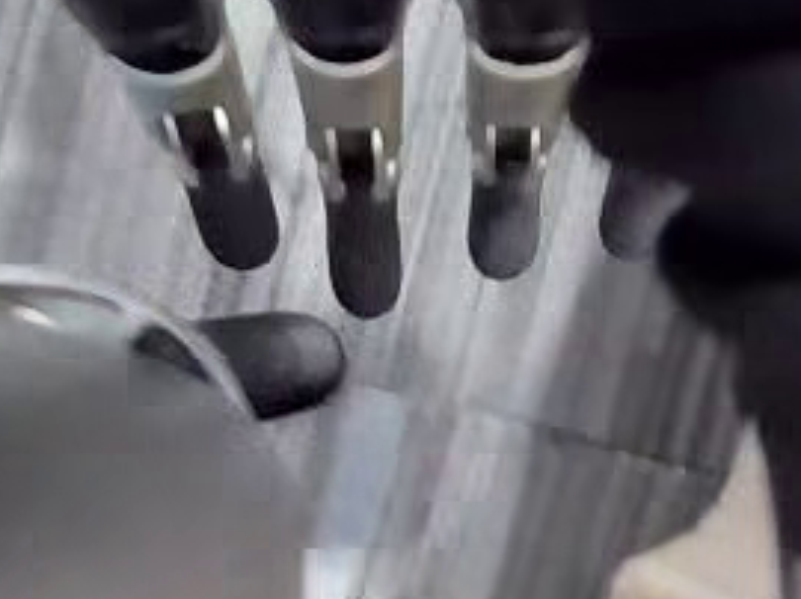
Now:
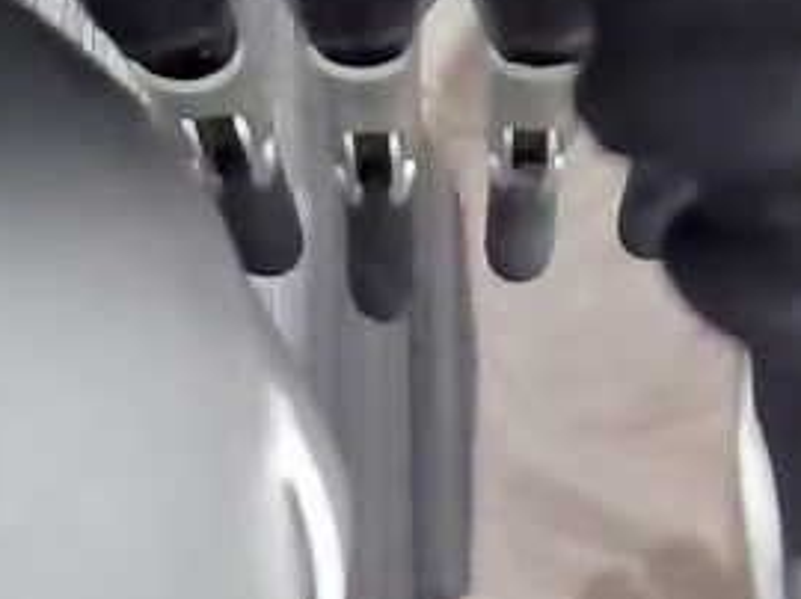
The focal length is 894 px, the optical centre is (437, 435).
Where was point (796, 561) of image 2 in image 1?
on the gripper
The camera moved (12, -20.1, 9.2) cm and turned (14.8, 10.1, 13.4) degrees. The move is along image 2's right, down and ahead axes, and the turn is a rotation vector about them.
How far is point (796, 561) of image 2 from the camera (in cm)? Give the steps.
In image 1: it moves with the camera, so can't triangulate
Depth by eye ≈ 6.8 cm
